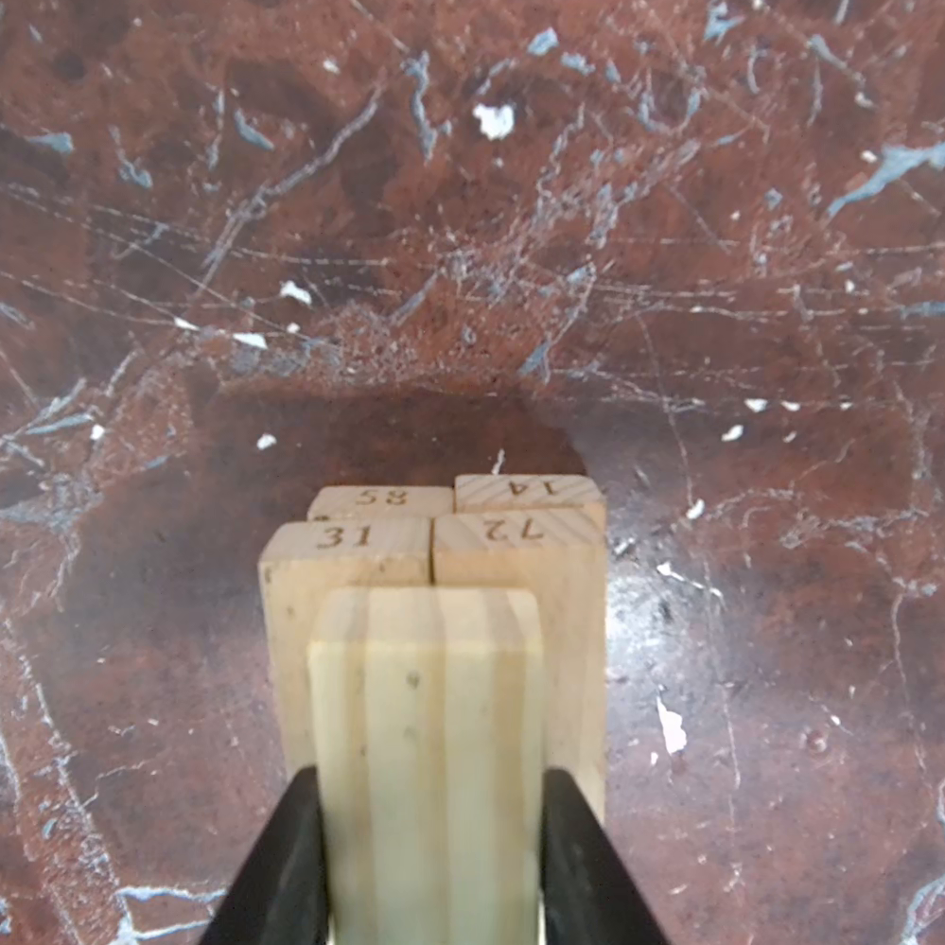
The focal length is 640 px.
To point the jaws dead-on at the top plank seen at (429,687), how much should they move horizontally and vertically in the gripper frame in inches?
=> left 0.0 inches and up 1.1 inches
